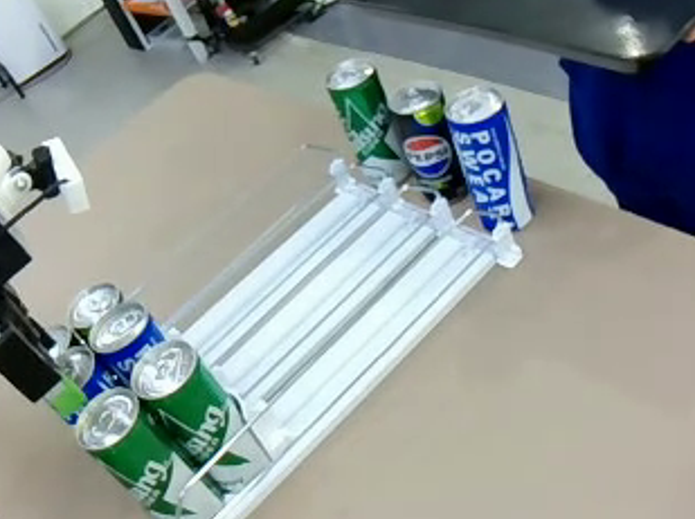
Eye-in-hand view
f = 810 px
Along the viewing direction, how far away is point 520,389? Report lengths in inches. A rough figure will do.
24 in.
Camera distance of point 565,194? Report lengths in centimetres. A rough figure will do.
74 cm.
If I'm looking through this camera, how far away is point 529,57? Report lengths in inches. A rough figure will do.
101 in.
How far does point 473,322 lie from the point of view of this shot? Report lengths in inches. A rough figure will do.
27 in.
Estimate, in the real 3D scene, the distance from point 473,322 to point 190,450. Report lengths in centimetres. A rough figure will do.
26 cm.
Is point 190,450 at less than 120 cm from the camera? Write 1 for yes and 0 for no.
1
